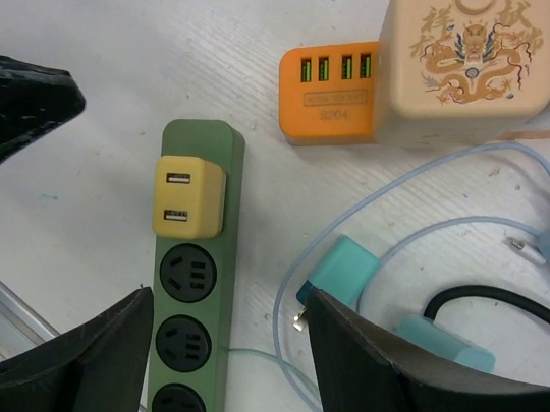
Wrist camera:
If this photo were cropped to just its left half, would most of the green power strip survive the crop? yes
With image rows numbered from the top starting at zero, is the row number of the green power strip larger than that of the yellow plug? yes
